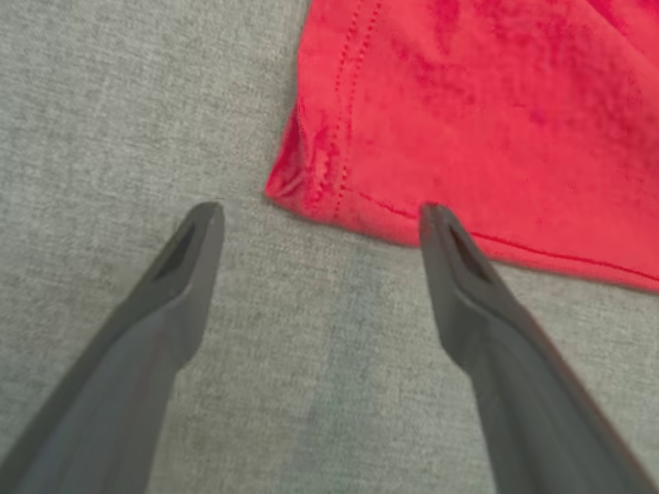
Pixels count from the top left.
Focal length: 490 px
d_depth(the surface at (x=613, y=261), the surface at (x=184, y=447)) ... 4.2 cm.
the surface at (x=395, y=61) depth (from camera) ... 12.9 cm.
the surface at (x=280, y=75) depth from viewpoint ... 12.0 cm.
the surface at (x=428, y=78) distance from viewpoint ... 13.2 cm.
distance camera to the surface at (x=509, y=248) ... 13.8 cm.
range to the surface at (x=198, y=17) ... 11.3 cm.
